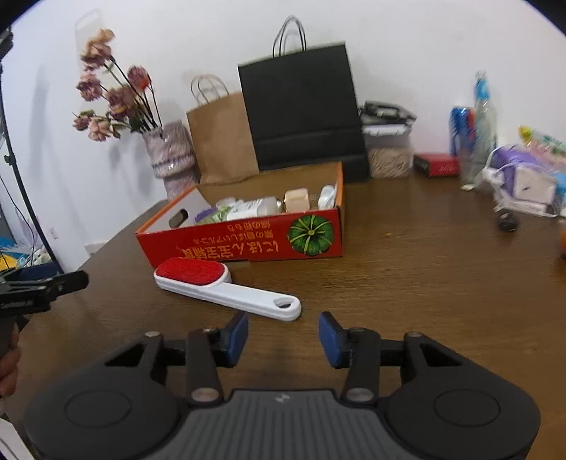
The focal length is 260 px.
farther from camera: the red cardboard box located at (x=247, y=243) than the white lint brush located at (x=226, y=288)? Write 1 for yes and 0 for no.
1

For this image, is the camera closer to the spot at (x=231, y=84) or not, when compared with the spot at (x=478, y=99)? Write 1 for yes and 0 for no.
0

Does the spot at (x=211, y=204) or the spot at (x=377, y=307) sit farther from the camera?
the spot at (x=211, y=204)

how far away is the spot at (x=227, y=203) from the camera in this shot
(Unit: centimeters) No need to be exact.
55 centimeters

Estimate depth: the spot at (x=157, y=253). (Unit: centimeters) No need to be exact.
40 centimeters

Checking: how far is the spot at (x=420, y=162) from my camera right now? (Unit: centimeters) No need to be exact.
55 centimeters

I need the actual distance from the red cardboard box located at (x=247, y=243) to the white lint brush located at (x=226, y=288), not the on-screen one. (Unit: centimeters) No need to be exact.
8 centimeters

